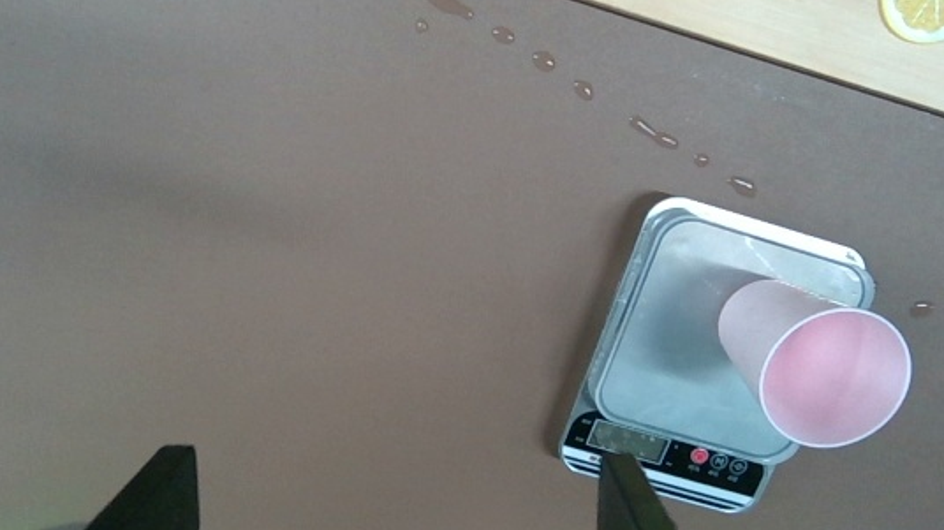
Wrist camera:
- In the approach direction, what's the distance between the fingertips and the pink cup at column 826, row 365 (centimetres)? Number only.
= 21.4
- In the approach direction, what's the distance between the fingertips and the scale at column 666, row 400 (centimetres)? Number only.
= 27.4
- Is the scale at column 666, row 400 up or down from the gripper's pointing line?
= down
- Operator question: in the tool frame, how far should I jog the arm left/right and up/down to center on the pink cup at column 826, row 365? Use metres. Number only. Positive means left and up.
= [-0.225, -0.032]
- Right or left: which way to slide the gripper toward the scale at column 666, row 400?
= right
